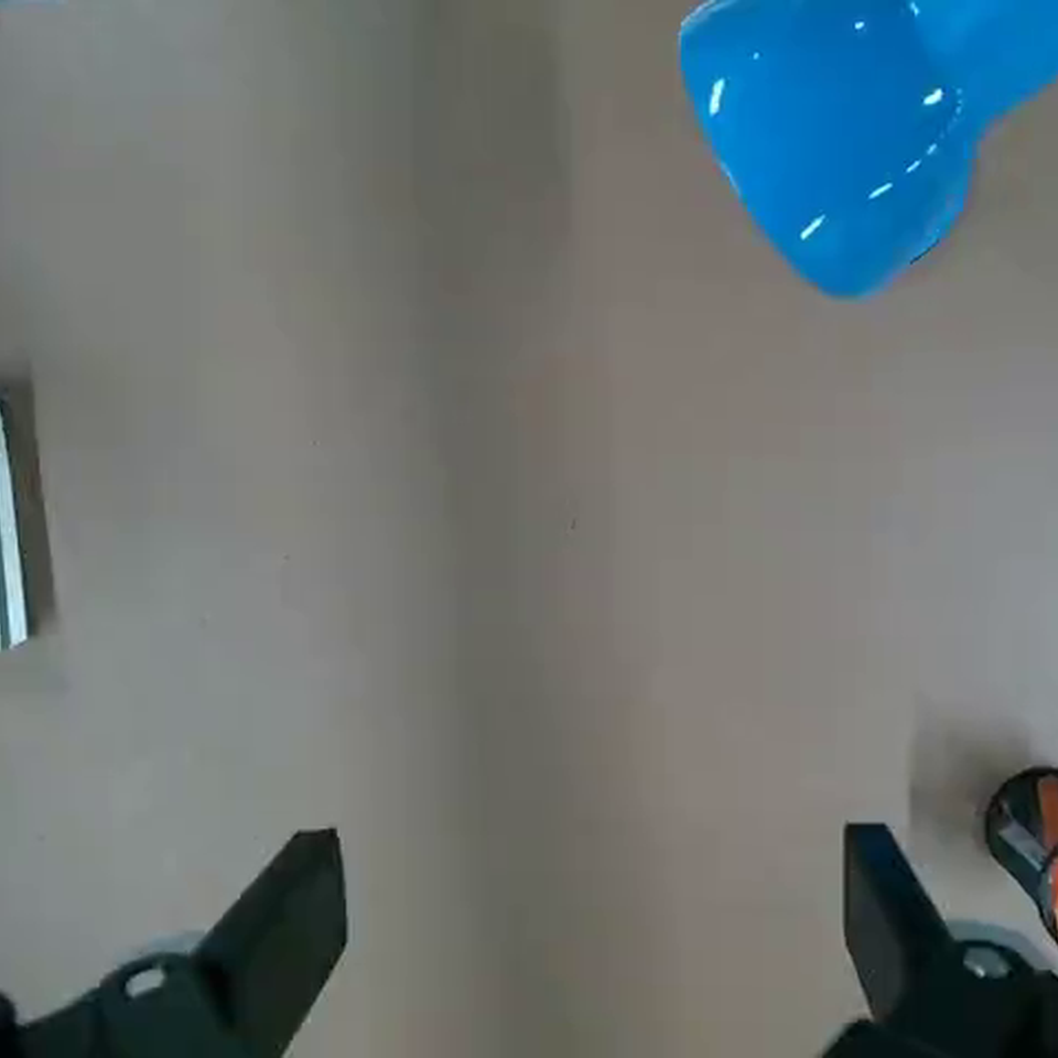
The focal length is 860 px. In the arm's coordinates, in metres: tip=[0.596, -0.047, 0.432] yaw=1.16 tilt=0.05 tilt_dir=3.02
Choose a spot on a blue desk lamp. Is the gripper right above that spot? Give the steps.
Blue desk lamp: at (878, 122)
Spot straight below the gripper: (646, 568)
Error right in the image ≈ 0.077 m
Error up in the image ≈ 0.169 m
Image right, in the arm's axes = (cos(yaw), sin(yaw)) = (cos(1.16), sin(1.16)) = (0.399, 0.917)
Image up, in the arm's axes = (-sin(yaw), cos(yaw)) = (-0.917, 0.399)
Move = error right × image right + error up × image up = 0.077 × (0.399, 0.917) + 0.169 × (-0.917, 0.399) = (-0.124, 0.138) m
Target = tip + move = (0.596, -0.047) + (-0.124, 0.138) = (0.472, 0.091) m
Length of the move = √((-0.124)² + 0.138²) = 0.186 m
Lined up (within 0.02 m)? 0.186 ≥ 0.02, so no
